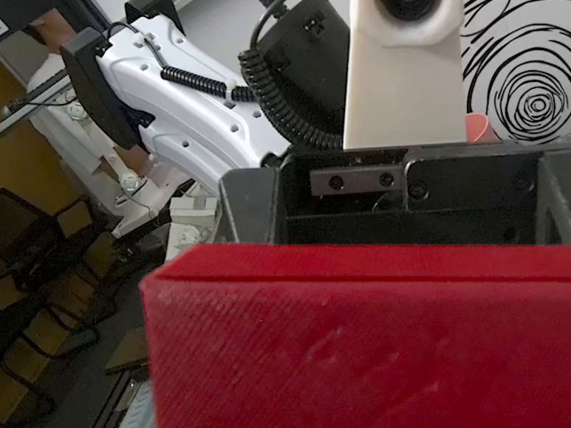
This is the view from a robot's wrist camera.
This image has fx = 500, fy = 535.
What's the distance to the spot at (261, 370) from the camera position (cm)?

7.9 centimetres

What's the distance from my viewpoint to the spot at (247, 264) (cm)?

8.3 centimetres

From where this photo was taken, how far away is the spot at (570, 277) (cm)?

6.9 centimetres

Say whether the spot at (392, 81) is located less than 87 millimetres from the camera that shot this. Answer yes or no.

no

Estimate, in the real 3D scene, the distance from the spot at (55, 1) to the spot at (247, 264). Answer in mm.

740 millimetres

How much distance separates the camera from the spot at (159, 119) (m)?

0.447 metres

